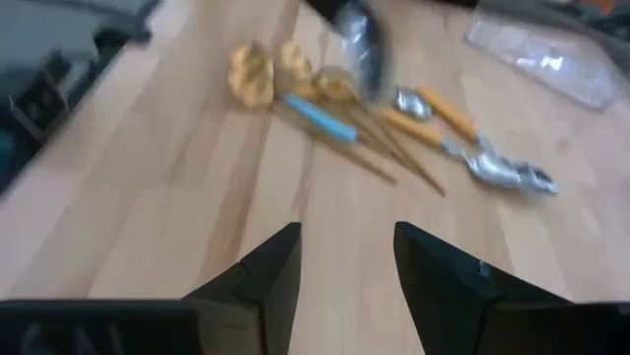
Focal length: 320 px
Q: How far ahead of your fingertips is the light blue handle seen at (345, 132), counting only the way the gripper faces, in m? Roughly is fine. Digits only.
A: 0.22
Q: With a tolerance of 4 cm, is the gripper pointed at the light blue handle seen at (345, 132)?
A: yes
